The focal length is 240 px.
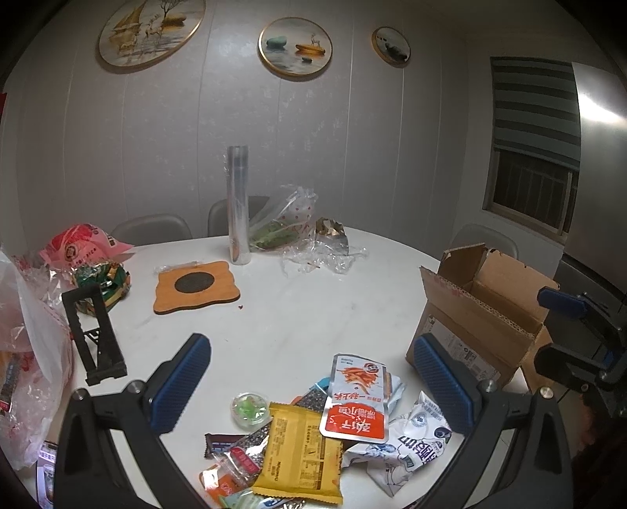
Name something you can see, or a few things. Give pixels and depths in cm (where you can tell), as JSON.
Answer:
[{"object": "tall clear roll", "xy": [238, 204]}, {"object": "white round table", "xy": [305, 313], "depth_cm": 44.3}, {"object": "wooden coaster", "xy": [196, 285], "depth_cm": 48.0}, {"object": "pink bag", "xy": [82, 242]}, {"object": "red-and-white pouch", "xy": [354, 399], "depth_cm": 22.0}, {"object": "yellow packet", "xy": [301, 454], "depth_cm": 16.4}]

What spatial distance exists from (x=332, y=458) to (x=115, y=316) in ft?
1.54

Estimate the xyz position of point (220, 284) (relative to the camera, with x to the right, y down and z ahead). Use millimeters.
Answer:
(-200, 42, 498)

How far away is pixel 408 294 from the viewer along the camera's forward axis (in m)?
0.52

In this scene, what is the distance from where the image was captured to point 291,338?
37.8 centimetres

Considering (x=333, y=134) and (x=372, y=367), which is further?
(x=333, y=134)

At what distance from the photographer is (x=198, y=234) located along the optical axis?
1131 mm

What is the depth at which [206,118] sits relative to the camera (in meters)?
0.90

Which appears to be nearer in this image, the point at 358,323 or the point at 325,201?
the point at 358,323

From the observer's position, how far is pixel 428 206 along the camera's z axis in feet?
5.51

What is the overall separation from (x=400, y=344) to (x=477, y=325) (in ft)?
0.60

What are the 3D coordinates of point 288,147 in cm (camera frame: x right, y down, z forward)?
(-12.4, -61.1, 113.0)

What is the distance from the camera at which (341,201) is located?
1.39 metres

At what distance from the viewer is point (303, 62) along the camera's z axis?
90.5cm

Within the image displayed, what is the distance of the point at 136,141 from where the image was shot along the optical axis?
797mm

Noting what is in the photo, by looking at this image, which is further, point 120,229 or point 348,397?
point 120,229

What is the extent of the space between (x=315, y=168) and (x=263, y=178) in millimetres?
289

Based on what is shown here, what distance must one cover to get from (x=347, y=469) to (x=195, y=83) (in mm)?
1372
